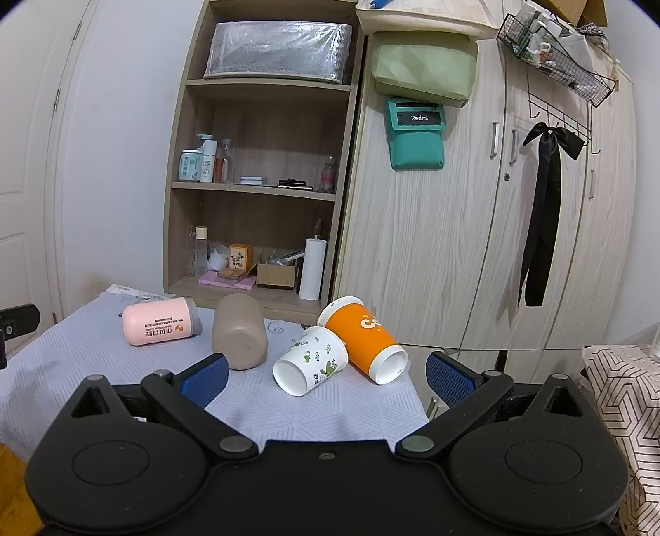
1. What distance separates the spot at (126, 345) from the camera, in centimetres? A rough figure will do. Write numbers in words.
thirty-eight centimetres
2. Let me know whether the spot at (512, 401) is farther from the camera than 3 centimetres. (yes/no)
yes
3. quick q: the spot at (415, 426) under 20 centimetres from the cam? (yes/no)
no
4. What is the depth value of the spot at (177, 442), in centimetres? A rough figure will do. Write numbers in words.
five centimetres
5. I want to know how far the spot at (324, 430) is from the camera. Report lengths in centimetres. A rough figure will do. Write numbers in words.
thirty-one centimetres
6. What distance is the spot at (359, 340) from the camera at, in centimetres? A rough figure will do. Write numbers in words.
forty-two centimetres
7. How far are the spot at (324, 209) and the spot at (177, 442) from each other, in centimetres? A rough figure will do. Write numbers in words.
one hundred two centimetres
